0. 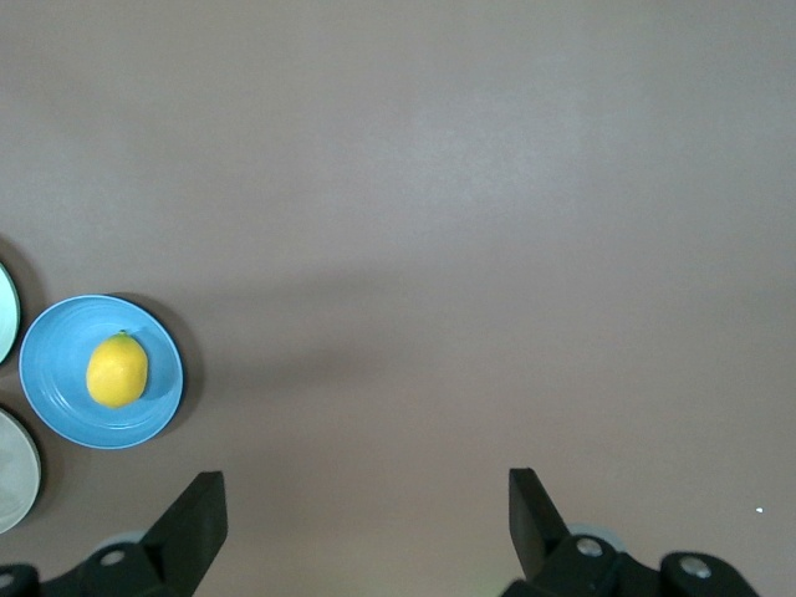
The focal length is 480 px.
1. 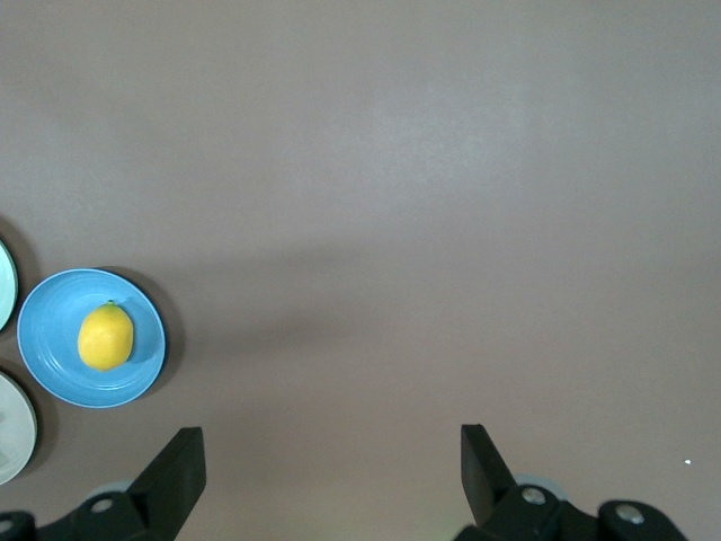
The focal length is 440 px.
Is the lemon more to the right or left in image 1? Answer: left
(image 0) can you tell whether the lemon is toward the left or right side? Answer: left
